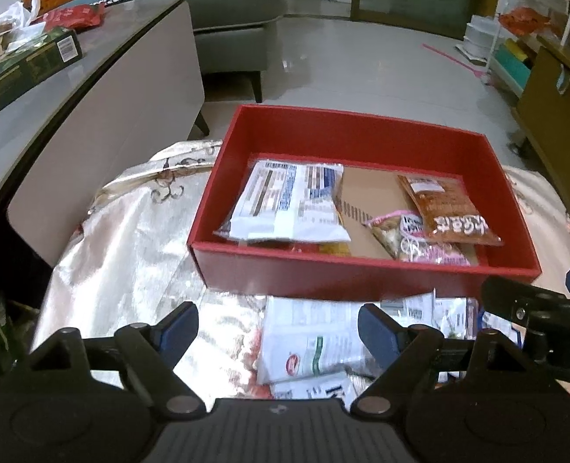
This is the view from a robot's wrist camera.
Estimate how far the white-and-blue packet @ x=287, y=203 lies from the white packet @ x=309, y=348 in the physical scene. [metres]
0.116 meters

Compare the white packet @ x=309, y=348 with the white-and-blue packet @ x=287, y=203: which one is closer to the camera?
The white packet

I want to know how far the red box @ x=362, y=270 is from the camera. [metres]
0.219 meters

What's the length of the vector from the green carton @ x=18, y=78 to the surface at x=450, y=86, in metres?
1.310 meters

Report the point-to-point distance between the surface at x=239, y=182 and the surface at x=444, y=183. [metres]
0.228 meters

